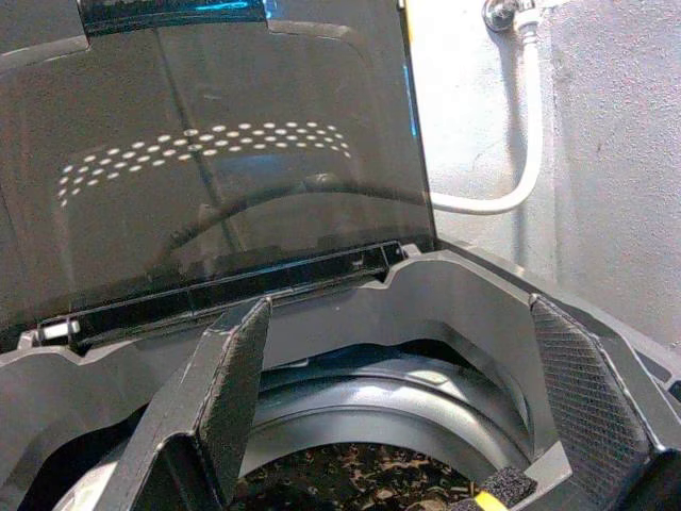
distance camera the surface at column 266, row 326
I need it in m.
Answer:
0.111m.
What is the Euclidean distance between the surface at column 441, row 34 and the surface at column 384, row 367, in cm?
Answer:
47.9cm.
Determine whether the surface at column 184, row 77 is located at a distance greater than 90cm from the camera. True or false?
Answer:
False.
